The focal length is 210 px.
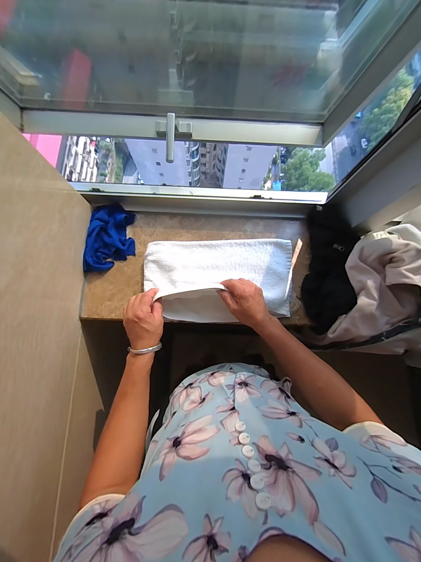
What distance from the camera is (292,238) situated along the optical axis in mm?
588

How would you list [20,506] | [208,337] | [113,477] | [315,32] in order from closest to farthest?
[113,477] → [20,506] → [315,32] → [208,337]

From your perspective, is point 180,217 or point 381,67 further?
point 180,217

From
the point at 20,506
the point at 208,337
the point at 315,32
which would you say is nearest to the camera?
the point at 20,506

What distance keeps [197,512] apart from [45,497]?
0.507 m

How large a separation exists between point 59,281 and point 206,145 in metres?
0.538

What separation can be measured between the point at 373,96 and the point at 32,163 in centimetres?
67.5

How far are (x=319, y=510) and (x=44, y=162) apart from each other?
649 millimetres

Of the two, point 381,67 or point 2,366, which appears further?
point 381,67

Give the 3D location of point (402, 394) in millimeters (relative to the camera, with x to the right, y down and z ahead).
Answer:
(1123, 662, 1211)

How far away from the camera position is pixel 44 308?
0.433 m

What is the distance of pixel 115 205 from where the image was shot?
603 millimetres

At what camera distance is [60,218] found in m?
0.467

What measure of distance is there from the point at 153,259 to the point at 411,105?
1.882 feet

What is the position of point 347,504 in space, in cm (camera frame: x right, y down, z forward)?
(11.7, 19.0, 17.6)

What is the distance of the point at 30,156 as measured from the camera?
38.3 centimetres

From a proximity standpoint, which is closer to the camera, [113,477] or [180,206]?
[113,477]

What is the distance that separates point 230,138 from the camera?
601 millimetres

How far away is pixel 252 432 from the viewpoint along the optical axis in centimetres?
24.7

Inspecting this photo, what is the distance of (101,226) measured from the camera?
578 millimetres

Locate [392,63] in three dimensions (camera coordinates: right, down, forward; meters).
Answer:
(0.320, -0.382, 0.363)

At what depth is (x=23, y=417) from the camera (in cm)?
38.6

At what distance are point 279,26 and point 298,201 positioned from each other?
1.587ft
